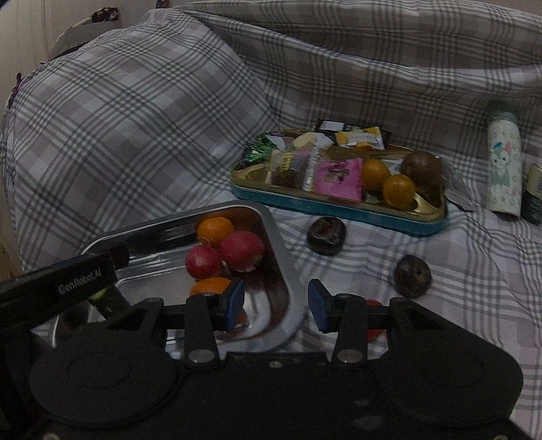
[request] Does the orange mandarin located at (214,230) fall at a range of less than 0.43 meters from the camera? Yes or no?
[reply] yes
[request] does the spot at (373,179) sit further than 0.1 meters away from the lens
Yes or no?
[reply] yes
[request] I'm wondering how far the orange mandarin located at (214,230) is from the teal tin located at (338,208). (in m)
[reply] 0.145 meters
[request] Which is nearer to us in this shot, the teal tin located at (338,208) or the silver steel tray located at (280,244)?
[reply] the silver steel tray
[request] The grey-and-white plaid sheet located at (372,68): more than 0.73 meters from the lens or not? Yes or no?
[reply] no
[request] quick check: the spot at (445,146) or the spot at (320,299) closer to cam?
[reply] the spot at (320,299)
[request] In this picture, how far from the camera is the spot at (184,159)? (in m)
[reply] 0.359 meters
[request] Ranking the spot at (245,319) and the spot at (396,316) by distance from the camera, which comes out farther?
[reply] the spot at (245,319)
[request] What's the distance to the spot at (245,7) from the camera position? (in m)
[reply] 0.342 meters
